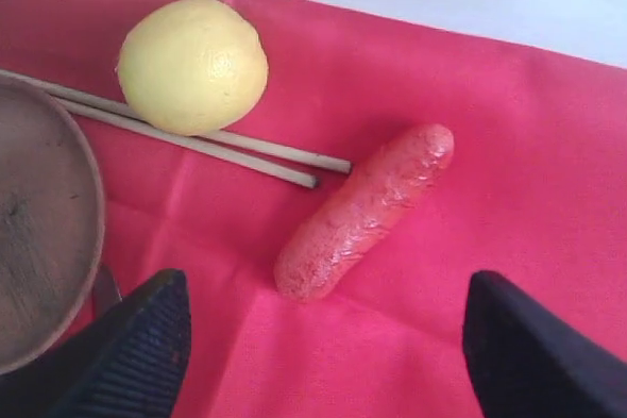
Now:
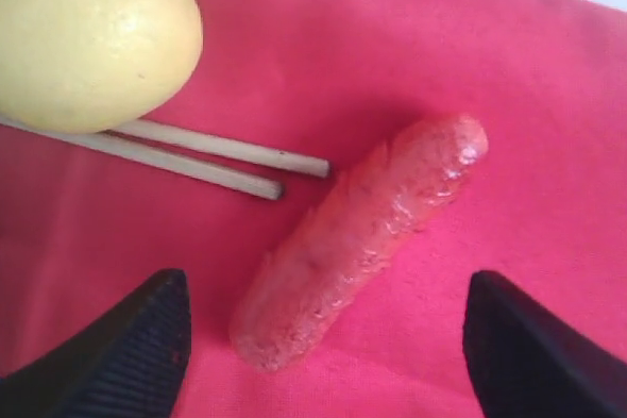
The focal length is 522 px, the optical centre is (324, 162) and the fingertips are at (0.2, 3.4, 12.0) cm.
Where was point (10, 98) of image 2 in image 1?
[150, 107]
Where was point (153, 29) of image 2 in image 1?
[236, 67]
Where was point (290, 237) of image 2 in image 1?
[318, 211]
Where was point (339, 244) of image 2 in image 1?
[348, 212]
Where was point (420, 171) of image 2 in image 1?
[403, 161]
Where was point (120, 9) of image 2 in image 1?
[216, 53]
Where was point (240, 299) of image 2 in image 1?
[282, 250]
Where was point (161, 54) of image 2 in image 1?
[240, 85]
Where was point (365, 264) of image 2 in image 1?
[366, 227]
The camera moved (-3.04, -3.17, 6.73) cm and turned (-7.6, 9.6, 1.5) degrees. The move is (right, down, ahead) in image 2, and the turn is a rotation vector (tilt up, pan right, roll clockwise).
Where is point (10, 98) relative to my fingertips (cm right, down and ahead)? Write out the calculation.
In image 1: (150, 107)
Lens distortion: small
Without the rotation = (150, 107) rotated by (7.6, -9.6, -1.5) degrees = (38, 35)
Shift in y = 35 - 98 = -63 px
Pixels from centre = 35 - 162 = -127 px
Depth = (focal length * move down - pixels from centre * move ahead) / shift = (522 * (-3.17) - (-127) * 6.73) / (-63) = (-1654.74 - (-854.71)) / (-63) = -800.03 / (-63) = 12.7 cm
Right of the camera = (x - centre x) * depth / focal length = (10 - 324) * 12.7 / 522 = -7.6 cm
Down from the camera = (y - centre y) * depth / focal length = (98 - 162) * 12.7 / 522 = -1.6 cm
From the fingertips = (right, down, depth) - fingertips = (-7.6, -1.6, 12.7) - (0.2, 3.4, 12.0) = (-7.8, -5.0, 0.7) cm
Between the fingers? no
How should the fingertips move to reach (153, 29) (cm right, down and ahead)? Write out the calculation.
In image 1: (236, 67)
Lens distortion: small
Without the rotation = (236, 67) rotated by (7.6, -9.6, -1.5) degrees = (134, -9)
Shift in y = -9 - 29 = -38 px
Pixels from centre = -9 - 162 = -171 px
Depth = (focal length * move down - pixels from centre * move ahead) / shift = (522 * (-3.17) - (-171) * 6.73) / (-38) = (-1654.74 - (-1150.83)) / (-38) = -503.91 / (-38) = 13.3 cm
Right of the camera = (x - centre x) * depth / focal length = (153 - 324) * 13.3 / 522 = -4.4 cm
Down from the camera = (y - centre y) * depth / focal length = (29 - 162) * 13.3 / 522 = -3.4 cm
From the fingertips = (right, down, depth) - fingertips = (-4.4, -3.4, 13.3) - (0.2, 3.4, 12.0) = (-4.6, -6.8, 1.3) cm
Between the fingers? no
